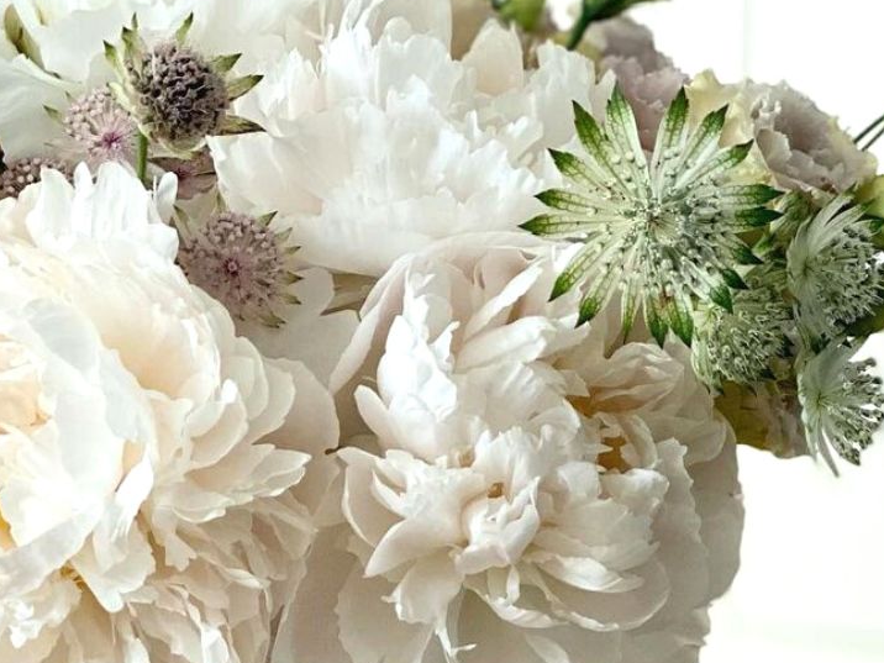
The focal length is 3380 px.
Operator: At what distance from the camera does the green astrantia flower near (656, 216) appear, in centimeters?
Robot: About 64.4 cm.
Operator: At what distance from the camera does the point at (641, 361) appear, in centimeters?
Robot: About 66.3 cm.
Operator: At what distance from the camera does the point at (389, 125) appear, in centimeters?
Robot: About 65.6 cm.
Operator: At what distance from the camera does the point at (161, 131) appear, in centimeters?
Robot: About 65.6 cm.
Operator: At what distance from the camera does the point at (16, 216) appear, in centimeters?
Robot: About 64.9 cm.
